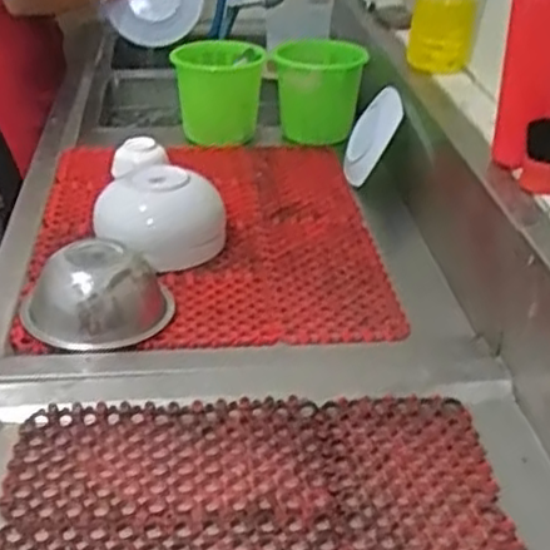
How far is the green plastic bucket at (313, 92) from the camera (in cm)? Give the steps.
Edge pixels: (319, 38), (319, 147)
True size ≈ 18.8 cm
Size in the image = 147 - 38 = 109 px
Focal length ≈ 870 px
Depth = focal length · true size / size in the image = 870 · 18.8 / 109 = 150.1 cm
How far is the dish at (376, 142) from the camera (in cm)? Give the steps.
Edge pixels: (397, 90), (345, 178)
True size ≈ 15.8 cm
Size in the image = √((397 - 345)² + (178 - 90)²) = 102 px
Depth = focal length · true size / size in the image = 870 · 15.8 / 102 = 134.8 cm
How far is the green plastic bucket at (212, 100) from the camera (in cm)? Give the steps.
Edge pixels: (218, 39), (217, 147)
True size ≈ 18.5 cm
Size in the image = √((218 - 217)² + (147 - 39)²) = 108 px
Depth = focal length · true size / size in the image = 870 · 18.5 / 108 = 149.0 cm
